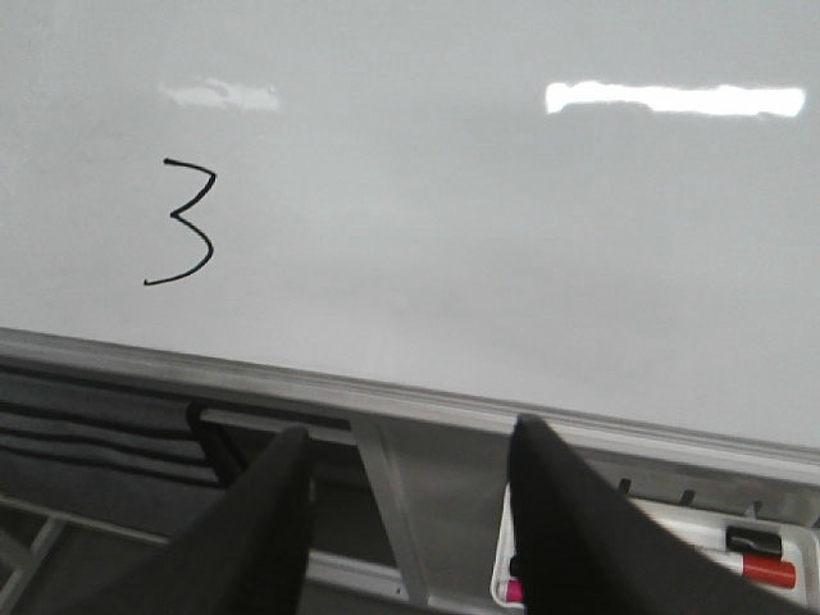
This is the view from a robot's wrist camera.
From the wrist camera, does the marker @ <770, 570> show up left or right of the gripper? right
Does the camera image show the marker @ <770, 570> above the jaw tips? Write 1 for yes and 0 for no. 0
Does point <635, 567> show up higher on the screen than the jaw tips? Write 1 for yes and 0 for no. 0
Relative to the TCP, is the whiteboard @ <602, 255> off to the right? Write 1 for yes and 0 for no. 1
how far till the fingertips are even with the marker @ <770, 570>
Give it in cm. 21.3 centimeters
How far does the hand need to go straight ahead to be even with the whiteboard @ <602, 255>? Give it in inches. 7.4 inches
